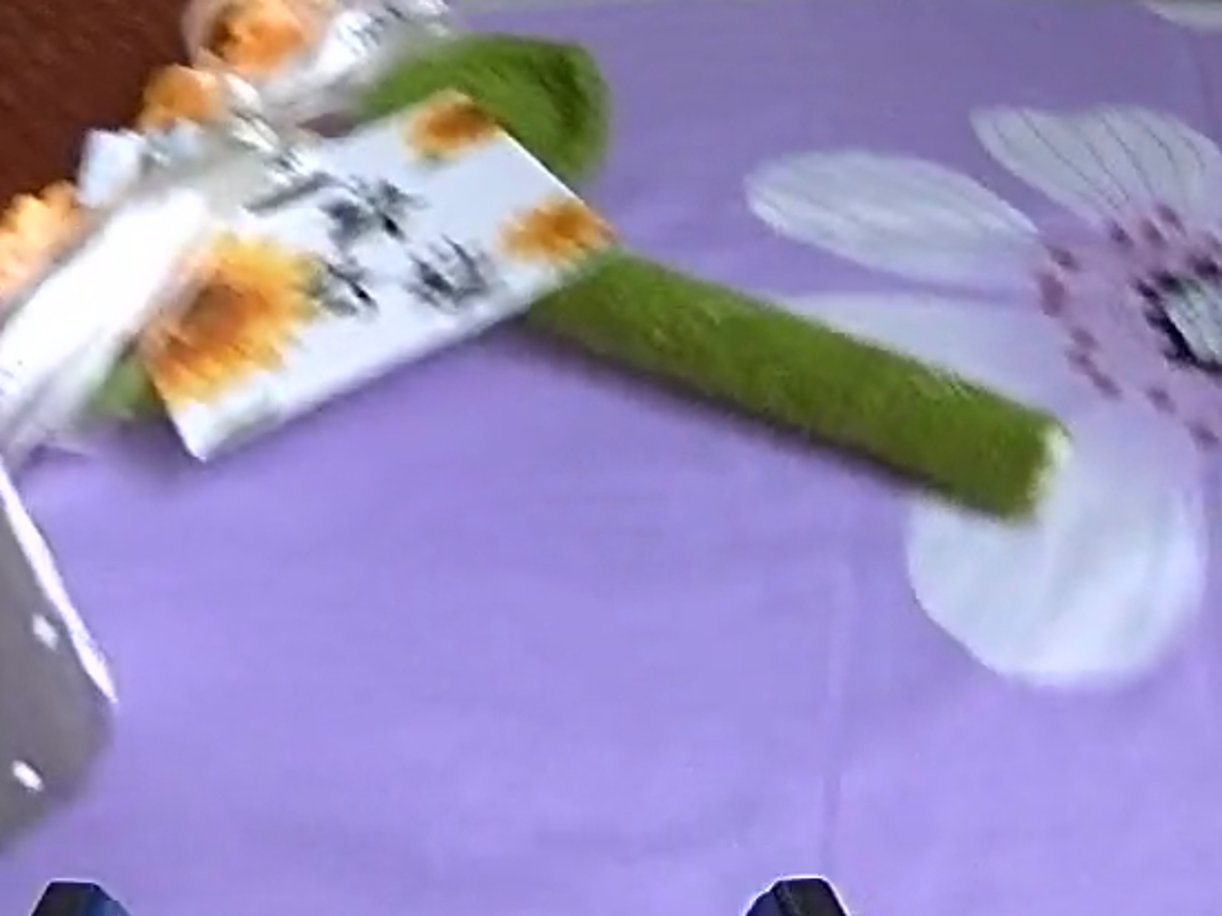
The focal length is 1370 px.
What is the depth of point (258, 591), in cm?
28.7
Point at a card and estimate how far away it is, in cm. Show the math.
Location: (411, 233)
Edges: (145, 354), (545, 168)
Size in the image = sqrt((545 - 145)^2 + (354 - 168)^2) = 441 px
True size: about 10.8 cm
Depth = focal length * true size / size in the image = 1370 * 10.8 / 441 = 33.6 cm
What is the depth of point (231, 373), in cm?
30.5
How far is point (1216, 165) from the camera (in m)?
0.341
